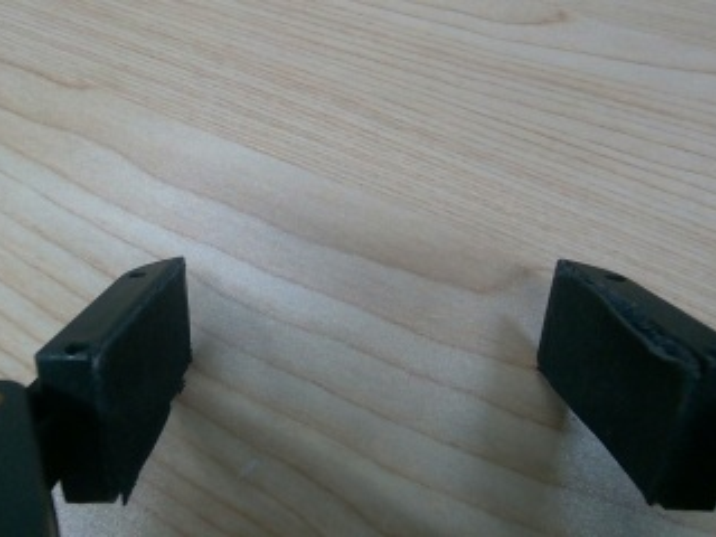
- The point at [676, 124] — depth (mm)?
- ~144 millimeters.
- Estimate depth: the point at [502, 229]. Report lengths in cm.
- ~12.4 centimeters.
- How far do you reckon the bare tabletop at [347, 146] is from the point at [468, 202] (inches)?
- ~1.4 inches.
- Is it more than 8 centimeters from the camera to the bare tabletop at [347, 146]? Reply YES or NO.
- YES.
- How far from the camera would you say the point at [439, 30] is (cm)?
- ~15.8 centimeters.
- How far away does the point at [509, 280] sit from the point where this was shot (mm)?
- ~118 millimeters.
